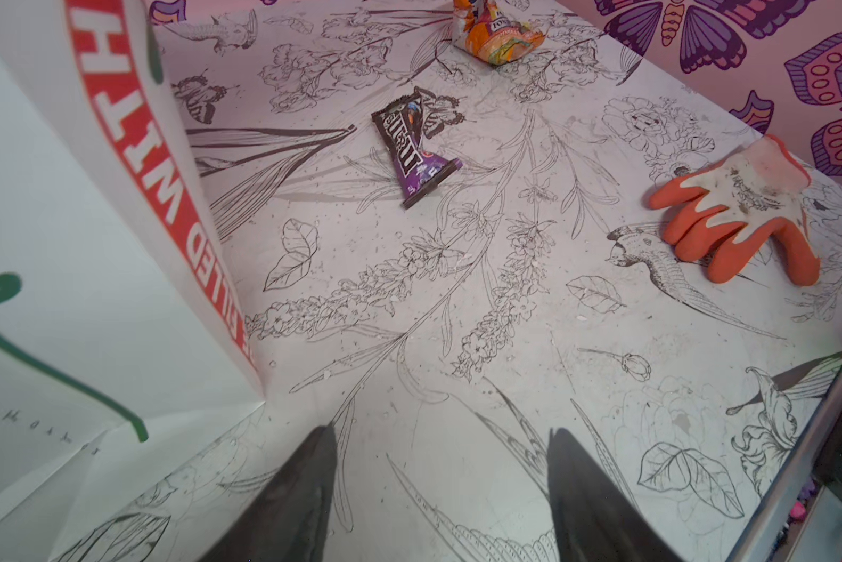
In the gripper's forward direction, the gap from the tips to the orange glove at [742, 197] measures 0.28 meters.
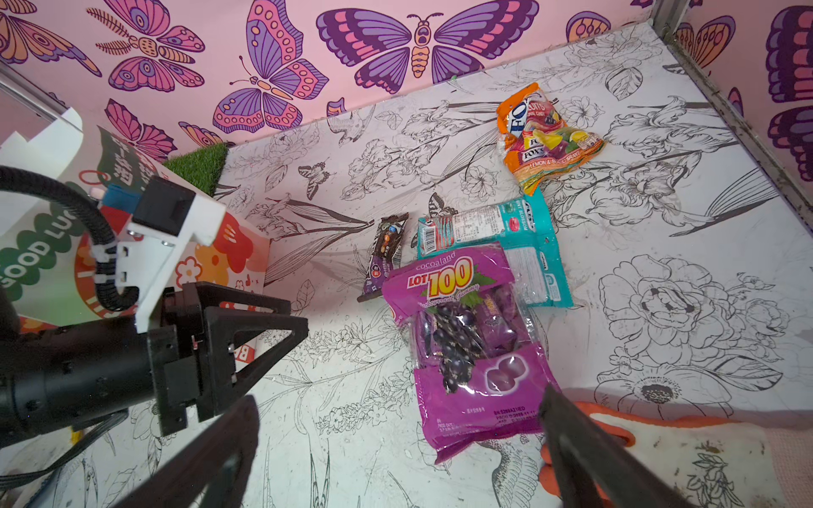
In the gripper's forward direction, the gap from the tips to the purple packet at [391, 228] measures 0.29 meters.
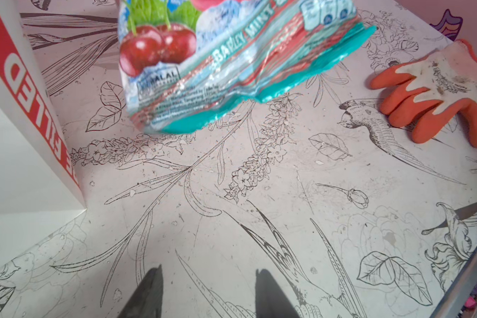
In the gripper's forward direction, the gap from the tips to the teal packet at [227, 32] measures 0.05 meters.
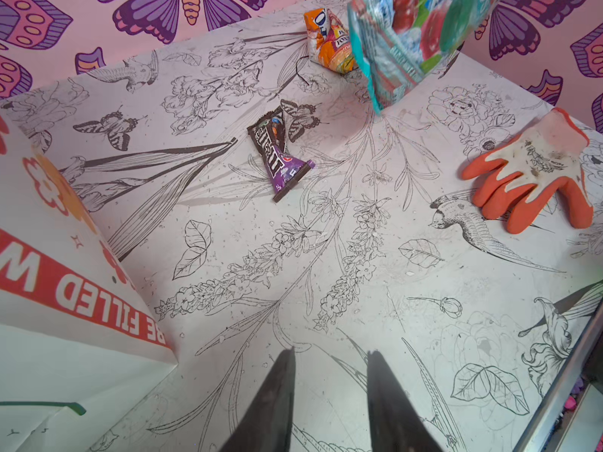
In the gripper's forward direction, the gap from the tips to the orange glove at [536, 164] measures 0.27 meters.
